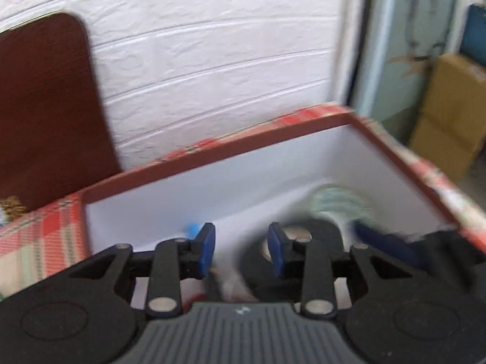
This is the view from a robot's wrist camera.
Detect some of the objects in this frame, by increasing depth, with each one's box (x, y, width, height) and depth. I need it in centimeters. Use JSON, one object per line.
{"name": "dark blue object", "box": [353, 221, 72, 48], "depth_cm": 13.6}
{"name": "white box with brown rim", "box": [83, 113, 373, 150], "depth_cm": 27.1}
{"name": "cardboard box", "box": [410, 116, 68, 67], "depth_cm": 95.4}

